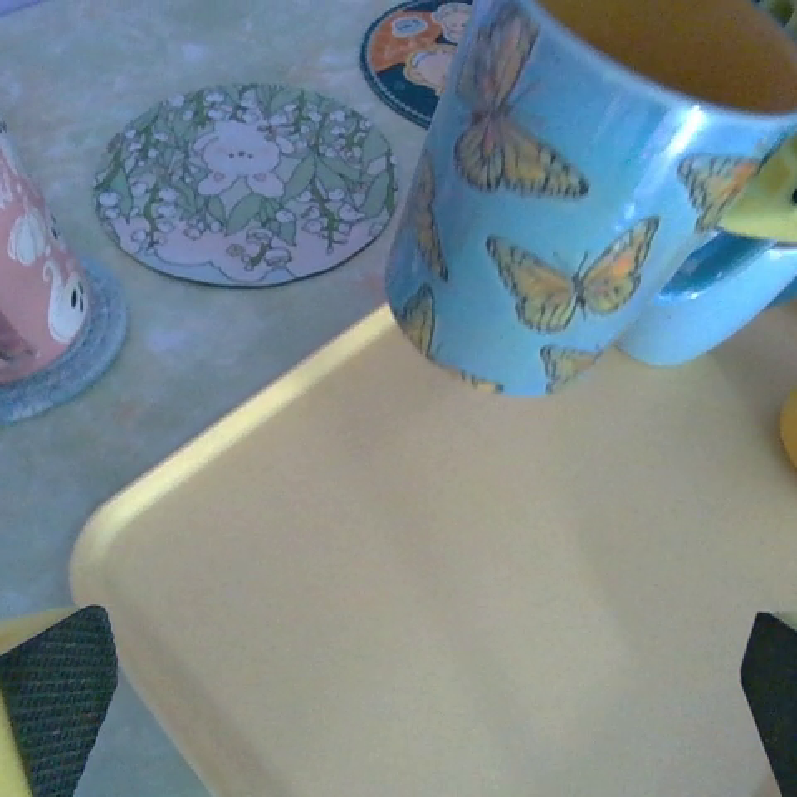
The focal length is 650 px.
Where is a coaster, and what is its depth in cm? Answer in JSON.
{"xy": [244, 185], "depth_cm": 39.3}
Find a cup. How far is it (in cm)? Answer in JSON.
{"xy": [585, 218], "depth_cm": 15.7}
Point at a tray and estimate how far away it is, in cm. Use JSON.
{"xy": [387, 581], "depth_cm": 27.8}
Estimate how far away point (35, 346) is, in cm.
29.2
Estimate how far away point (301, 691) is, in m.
0.253
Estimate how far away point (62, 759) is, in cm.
8.8
